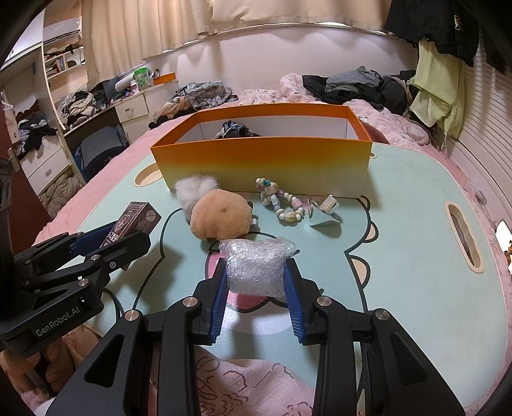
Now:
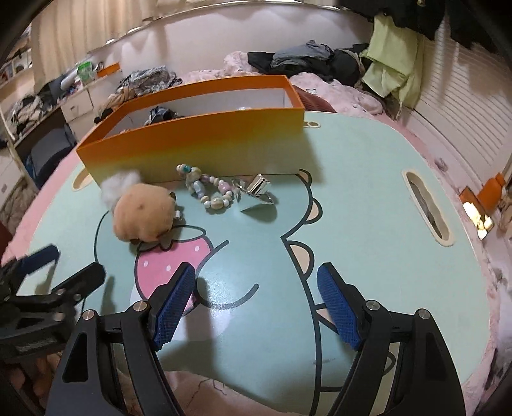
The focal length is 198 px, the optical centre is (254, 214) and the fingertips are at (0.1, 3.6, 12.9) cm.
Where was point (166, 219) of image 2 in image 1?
[245, 224]
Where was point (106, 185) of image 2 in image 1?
[181, 185]
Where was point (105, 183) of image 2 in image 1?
[180, 183]
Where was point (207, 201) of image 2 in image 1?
[282, 213]
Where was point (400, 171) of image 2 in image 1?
[443, 203]
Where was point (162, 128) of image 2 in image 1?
[241, 143]
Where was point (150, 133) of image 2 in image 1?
[228, 145]
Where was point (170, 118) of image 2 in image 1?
[247, 135]
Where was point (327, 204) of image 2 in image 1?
[383, 228]
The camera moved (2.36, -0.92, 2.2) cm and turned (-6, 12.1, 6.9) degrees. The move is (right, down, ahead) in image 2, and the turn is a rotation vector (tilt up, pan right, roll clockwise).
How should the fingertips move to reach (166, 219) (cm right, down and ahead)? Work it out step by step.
In image 1: (245, 224)
Lens distortion: too large to triangulate
Estimated depth ≈ 13.3 cm
Right of the camera ≈ -6.4 cm
Down from the camera ≈ 0.4 cm
Offset = (right, down, depth) − fingertips = (-6.4, 0.4, 13.3) − (0.1, 3.6, 12.9) = (-6.5, -3.2, 0.4) cm
If I closed now, would that point be between the fingertips? no
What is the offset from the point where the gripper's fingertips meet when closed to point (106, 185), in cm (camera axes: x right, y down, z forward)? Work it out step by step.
In image 1: (181, 185)
Lens distortion: too large to triangulate
Estimated depth ≈ 15.2 cm
Right of the camera ≈ -14.6 cm
Down from the camera ≈ -2.9 cm
Offset = (right, down, depth) − fingertips = (-14.6, -2.9, 15.2) − (0.1, 3.6, 12.9) = (-14.7, -6.5, 2.3) cm
If I closed now, would that point be between the fingertips? no
